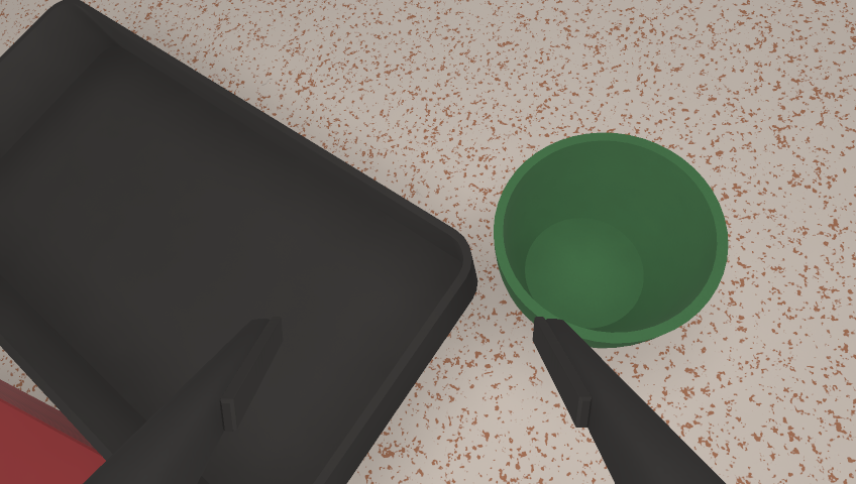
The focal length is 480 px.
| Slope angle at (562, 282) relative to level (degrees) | 0 degrees |
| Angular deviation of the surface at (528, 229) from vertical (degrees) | 19 degrees |
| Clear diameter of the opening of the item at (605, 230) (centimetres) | 8 centimetres |
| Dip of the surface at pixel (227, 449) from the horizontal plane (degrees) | 0 degrees |
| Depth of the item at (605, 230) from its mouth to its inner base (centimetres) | 6 centimetres |
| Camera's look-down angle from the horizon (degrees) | 69 degrees |
